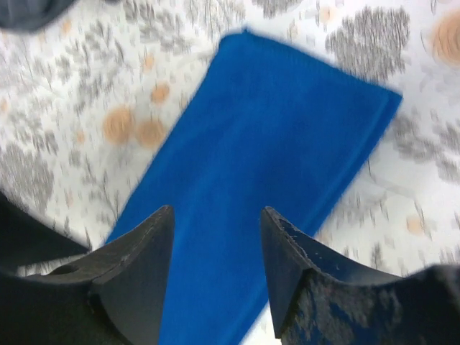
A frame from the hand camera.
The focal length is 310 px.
Distance from the claw tips to the blue cloth seen at <277, 132> is estimated at 12 cm.
To reach the grey towel seen at <14, 14>, the hand has to go left.
The fingertips would draw level with the grey towel seen at <14, 14> after a forward move of 30 cm.
